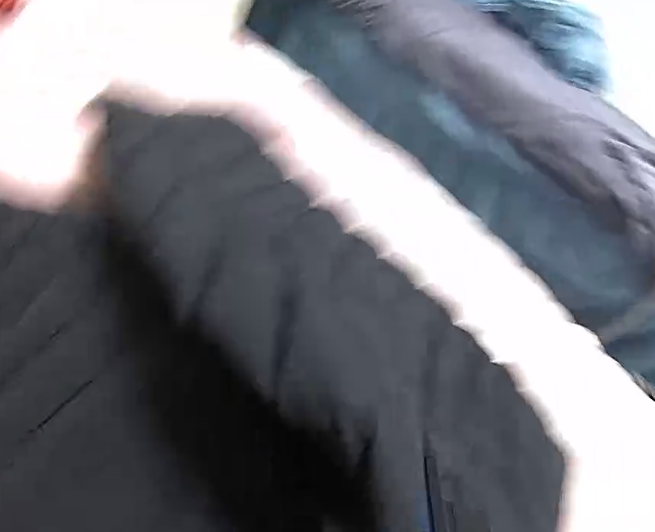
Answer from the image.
camera to the point at column 129, row 42 distance pls
Use centimetres. Return JSON.
Answer: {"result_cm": 34.9}
Can you tell how far the point at column 586, row 461 is from the camera (centimetres)? Return JSON.
Answer: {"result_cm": 23.6}
The point at column 643, row 337 or the point at column 452, row 90, farther from camera? Return JSON.
Answer: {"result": "point at column 452, row 90"}
Tell me the distance from the viewpoint to the point at column 454, row 226. Use centimetres. Return JSON.
Answer: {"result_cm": 34.6}
Camera distance of the point at column 584, row 348 (centimetres)? Return JSON.
Answer: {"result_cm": 31.6}
the camera and the point at column 512, row 131 less than 100 centimetres apart? Return JSON.
Answer: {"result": true}
How far from the point at column 512, row 131 is the point at column 452, row 90 (centimetres)? Return JSON.
Answer: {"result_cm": 16.2}
How far off is the point at column 584, row 348 from the point at column 643, row 337 (centimetres)? Return JSON.
Answer: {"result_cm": 42.3}
